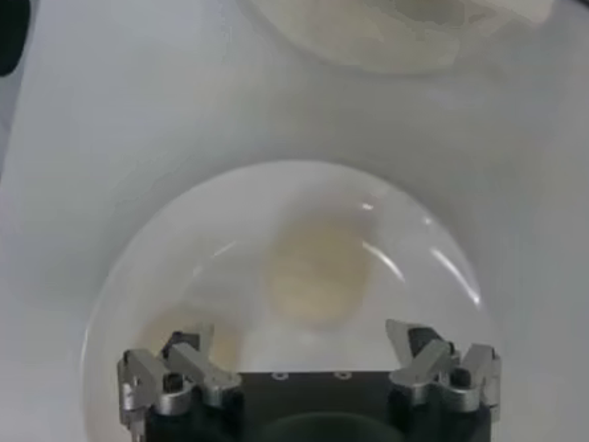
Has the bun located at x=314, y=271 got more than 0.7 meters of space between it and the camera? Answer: no
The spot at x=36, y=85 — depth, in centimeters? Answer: 32.4
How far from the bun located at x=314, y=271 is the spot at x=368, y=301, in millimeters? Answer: 51
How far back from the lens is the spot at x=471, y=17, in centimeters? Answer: 38.1
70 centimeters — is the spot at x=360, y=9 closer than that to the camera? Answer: yes
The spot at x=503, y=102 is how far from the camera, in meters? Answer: 0.390
